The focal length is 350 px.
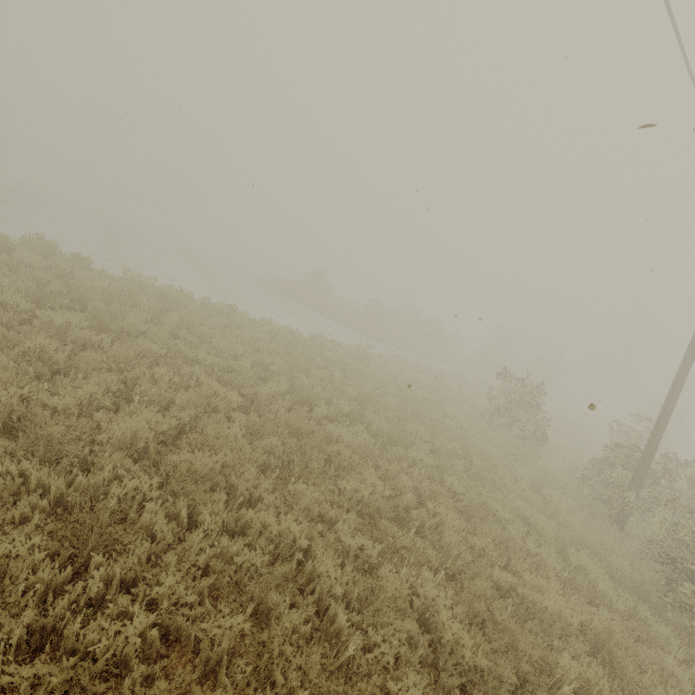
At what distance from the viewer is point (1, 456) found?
423 cm

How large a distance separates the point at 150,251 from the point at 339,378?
16.6 m

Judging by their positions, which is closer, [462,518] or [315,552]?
[315,552]

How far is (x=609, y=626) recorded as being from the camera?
5.37m

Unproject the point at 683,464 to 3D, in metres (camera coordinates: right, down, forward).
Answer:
(11.38, 3.95, 11.77)

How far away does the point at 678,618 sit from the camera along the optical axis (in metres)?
6.66

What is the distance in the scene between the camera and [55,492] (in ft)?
13.2

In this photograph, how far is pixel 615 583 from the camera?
759 centimetres

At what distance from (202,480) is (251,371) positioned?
15.3 ft

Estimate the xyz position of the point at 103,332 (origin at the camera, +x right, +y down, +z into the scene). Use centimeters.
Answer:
(-557, -34, 795)

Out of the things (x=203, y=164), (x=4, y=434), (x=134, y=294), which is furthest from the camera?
(x=203, y=164)

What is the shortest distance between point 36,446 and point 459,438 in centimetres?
1075

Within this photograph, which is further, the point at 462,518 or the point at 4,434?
the point at 462,518

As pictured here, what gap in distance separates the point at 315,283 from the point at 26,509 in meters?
30.7

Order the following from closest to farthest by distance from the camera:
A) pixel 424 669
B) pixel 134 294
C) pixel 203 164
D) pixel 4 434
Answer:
pixel 424 669 → pixel 4 434 → pixel 134 294 → pixel 203 164

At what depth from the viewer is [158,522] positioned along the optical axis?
413cm

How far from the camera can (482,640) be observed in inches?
164

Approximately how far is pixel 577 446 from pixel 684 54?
50.2 ft

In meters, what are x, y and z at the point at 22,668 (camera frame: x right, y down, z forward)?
(-2.37, 2.34, 2.53)

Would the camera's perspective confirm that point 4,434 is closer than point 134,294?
Yes
